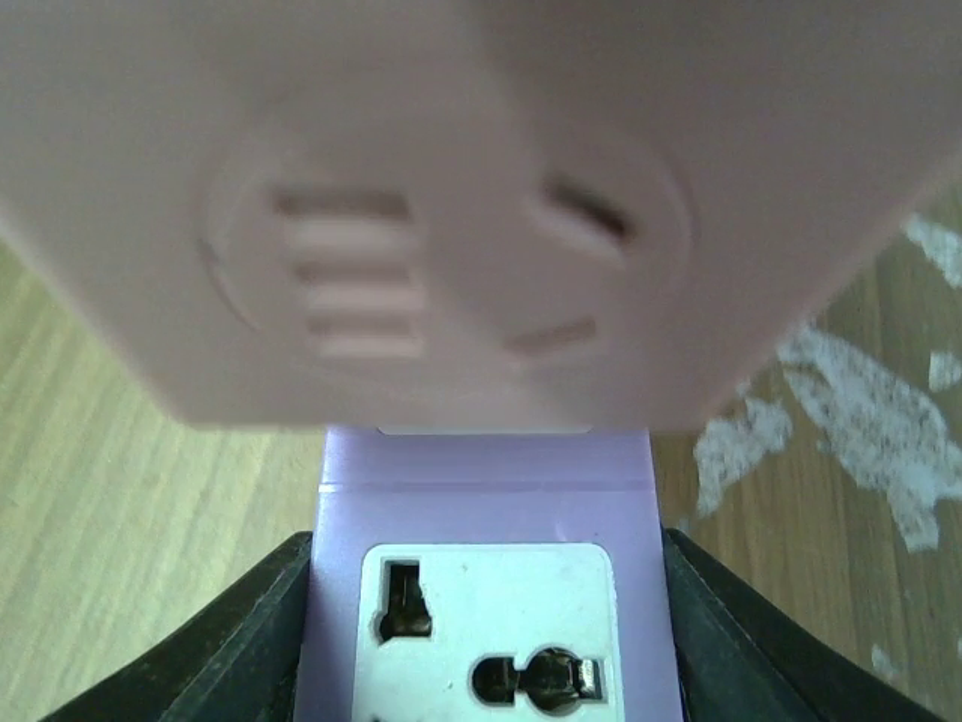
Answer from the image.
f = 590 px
shift to point the jaws at the purple plug at column 489, row 489 - 0.000 metres right, 0.020 metres up.
